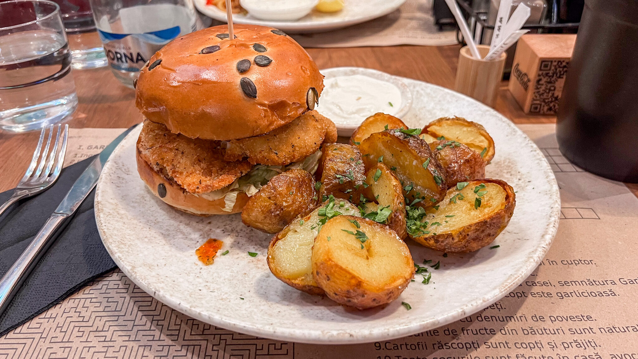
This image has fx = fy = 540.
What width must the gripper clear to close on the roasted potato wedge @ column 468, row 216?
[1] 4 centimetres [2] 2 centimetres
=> 1
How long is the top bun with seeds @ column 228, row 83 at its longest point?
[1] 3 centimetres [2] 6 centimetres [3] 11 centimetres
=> 3
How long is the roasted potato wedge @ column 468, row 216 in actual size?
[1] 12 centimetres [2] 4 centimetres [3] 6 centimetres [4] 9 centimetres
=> 3
